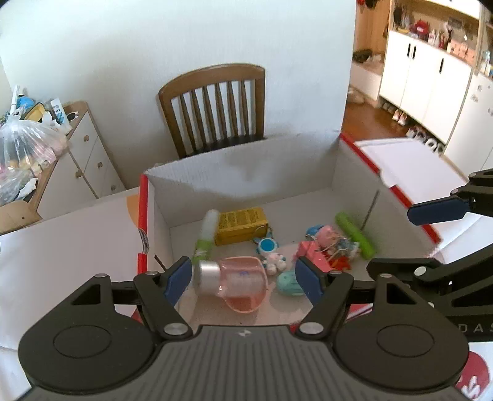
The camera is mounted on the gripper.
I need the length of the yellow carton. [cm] 6.3
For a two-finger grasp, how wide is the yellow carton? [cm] 4.1
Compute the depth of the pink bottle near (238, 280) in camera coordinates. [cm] 22.3
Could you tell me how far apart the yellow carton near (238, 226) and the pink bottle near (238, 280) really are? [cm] 8.4
